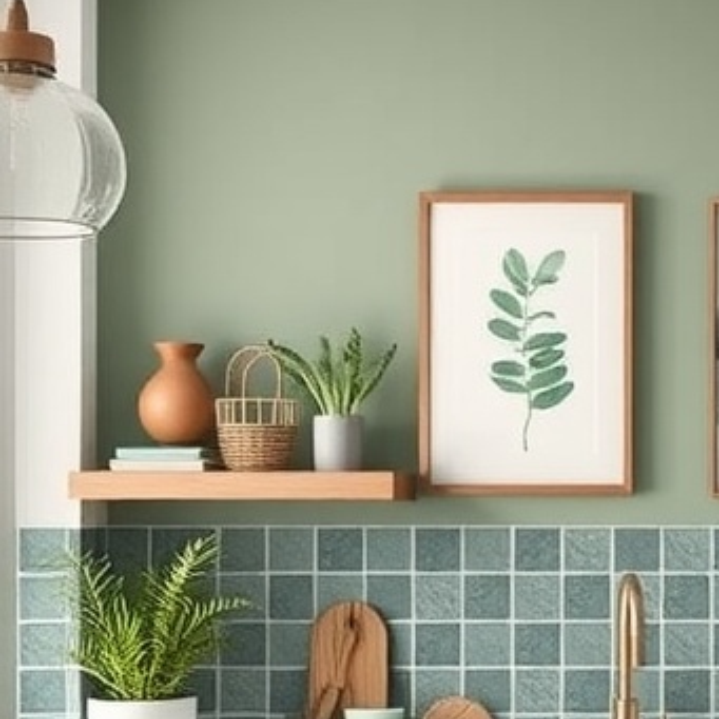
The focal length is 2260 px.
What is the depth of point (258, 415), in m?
4.289
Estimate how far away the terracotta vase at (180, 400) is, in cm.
429.7
